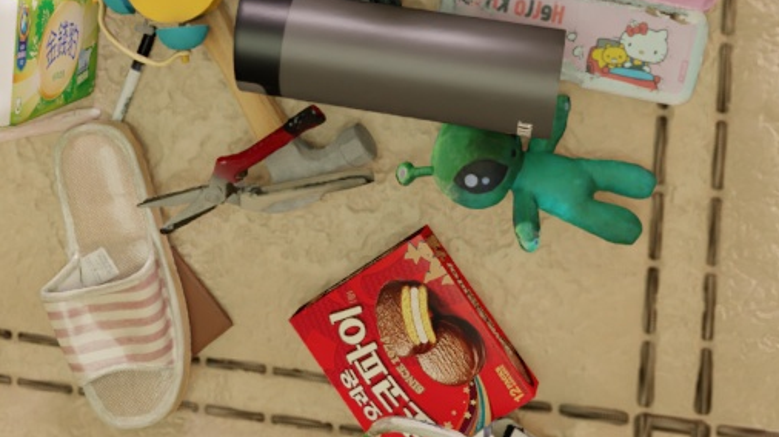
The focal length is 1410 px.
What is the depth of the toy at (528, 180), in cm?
108.1
